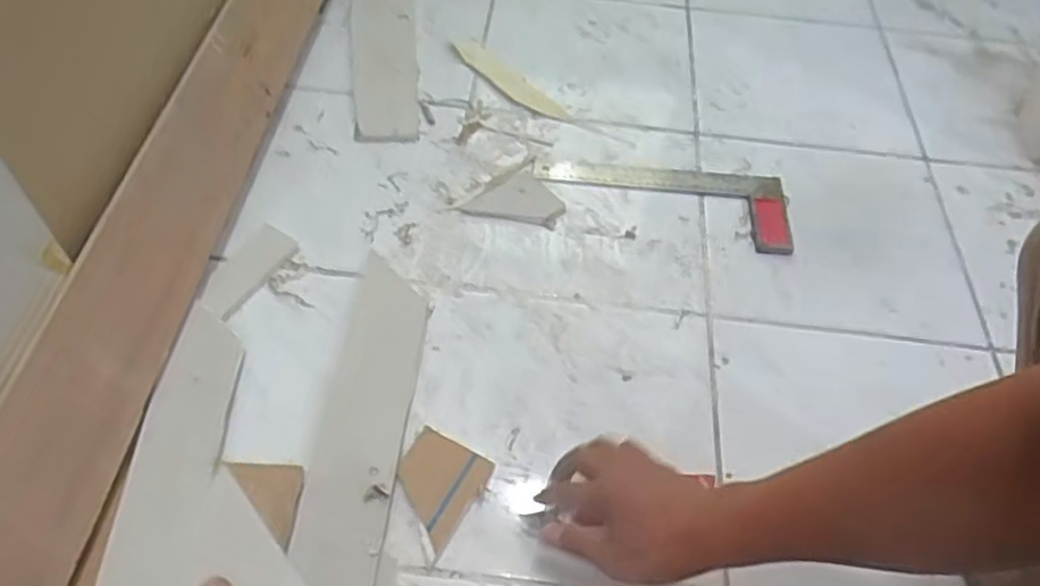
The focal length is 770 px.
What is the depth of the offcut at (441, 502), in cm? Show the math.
Edges: (496, 465), (433, 557)
Physical size ≈ 9.6 cm
Size in the image = √((496 - 433)² + (557 - 465)²) = 112 px
Depth = focal length · physical size / size in the image = 770 · 9.6 / 112 = 66.0 cm
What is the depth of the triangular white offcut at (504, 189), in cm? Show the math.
Edges: (456, 209), (534, 158)
Physical size ≈ 10.7 cm
Size in the image = √((534 - 456)² + (209 - 158)²) = 93 px
Depth = focal length · physical size / size in the image = 770 · 10.7 / 93 = 88.6 cm
